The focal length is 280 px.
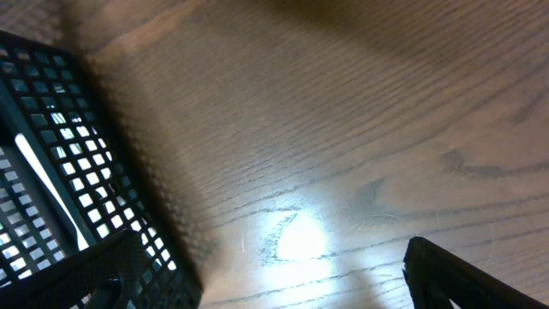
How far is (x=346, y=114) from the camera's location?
0.216 metres

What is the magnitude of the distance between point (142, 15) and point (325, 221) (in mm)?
228

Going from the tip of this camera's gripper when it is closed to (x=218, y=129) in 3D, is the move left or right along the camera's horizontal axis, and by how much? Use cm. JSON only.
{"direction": "left", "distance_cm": 4.5}

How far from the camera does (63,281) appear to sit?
2.55 inches

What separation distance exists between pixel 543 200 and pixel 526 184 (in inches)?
0.67

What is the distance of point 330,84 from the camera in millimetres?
213

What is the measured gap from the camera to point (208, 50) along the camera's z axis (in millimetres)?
223

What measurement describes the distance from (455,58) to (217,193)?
0.699ft

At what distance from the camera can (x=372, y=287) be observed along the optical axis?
0.244m

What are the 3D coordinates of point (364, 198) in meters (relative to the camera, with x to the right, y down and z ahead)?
(0.076, 0.037, 0.228)

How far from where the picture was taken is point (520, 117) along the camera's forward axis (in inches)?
7.71

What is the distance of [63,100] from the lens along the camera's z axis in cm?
20.6

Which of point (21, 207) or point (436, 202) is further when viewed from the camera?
point (21, 207)

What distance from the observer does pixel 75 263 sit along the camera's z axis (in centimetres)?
7.1

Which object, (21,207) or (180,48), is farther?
(21,207)

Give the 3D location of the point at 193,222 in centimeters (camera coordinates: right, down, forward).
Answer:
(-7.3, 6.5, 26.0)

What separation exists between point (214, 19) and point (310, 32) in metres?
0.076

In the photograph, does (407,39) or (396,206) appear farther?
(396,206)

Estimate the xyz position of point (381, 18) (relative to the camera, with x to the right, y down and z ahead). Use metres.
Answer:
(0.078, -0.096, 0.197)

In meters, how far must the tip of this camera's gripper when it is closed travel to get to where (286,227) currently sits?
0.154

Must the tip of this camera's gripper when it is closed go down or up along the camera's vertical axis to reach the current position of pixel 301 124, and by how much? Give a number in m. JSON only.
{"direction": "up", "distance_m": 0.058}

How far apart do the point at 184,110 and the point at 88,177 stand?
0.286 feet

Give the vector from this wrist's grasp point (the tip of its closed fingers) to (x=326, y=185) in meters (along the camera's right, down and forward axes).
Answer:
(0.045, -0.008, 0.136)

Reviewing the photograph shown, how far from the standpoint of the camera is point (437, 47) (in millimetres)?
195

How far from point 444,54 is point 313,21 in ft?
0.316
